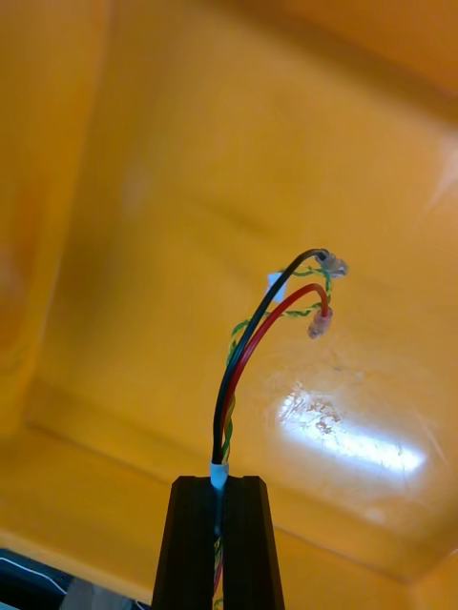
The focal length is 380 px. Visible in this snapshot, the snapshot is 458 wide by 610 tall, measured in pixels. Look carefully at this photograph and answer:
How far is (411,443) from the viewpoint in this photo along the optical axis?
215 millimetres

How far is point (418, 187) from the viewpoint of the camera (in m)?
0.156

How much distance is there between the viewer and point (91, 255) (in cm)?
19.3

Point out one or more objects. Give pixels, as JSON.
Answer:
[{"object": "cable", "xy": [242, 358]}]

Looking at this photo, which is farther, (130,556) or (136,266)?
(130,556)

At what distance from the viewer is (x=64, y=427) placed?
252mm

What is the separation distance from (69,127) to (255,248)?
0.312 feet

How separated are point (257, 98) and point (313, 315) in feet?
0.333

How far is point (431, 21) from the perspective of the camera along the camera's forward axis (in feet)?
0.432

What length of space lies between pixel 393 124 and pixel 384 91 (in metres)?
0.013

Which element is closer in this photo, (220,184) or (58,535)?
(220,184)

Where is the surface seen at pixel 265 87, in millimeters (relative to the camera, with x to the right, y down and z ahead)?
(18, -87, 149)

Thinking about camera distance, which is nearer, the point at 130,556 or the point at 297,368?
the point at 297,368

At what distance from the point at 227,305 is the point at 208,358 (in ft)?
0.116

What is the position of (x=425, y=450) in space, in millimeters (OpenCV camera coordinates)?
(118, 84, 215)

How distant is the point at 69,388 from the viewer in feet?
0.774

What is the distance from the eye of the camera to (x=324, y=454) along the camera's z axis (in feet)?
0.747

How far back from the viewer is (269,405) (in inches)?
8.58
